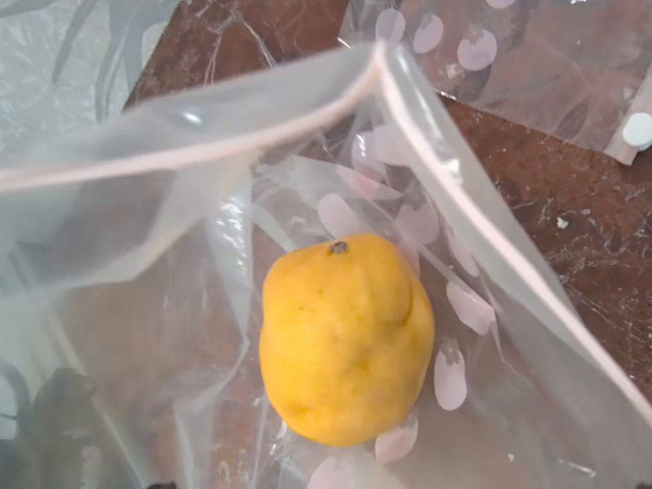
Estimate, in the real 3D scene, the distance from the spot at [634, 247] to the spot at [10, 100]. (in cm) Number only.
61.5
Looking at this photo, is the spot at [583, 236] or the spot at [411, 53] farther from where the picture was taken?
spot at [411, 53]
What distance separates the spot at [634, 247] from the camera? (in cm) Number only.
19.8
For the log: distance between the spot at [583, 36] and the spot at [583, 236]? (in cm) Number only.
10.6
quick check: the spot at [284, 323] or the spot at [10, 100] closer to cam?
spot at [284, 323]
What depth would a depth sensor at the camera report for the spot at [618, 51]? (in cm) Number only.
21.8
